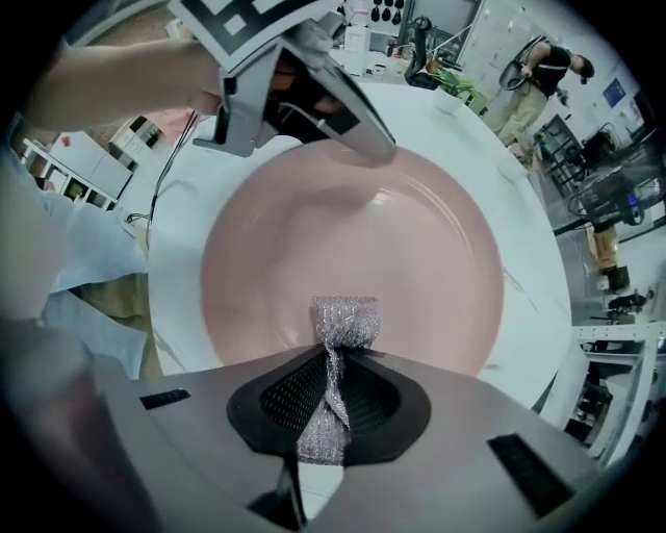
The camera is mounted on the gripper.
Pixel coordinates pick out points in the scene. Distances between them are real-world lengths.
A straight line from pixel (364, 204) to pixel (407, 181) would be 52 millimeters long.
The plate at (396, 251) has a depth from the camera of 135 millimeters.
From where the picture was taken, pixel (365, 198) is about 145 millimeters away.
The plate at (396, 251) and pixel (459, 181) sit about 154 millimeters from each other.
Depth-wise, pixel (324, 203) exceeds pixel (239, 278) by 23 millimeters.
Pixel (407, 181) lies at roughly 138 millimeters from the camera.
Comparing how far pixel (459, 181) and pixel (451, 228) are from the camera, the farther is pixel (459, 181).
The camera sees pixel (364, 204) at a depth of 144 millimeters.
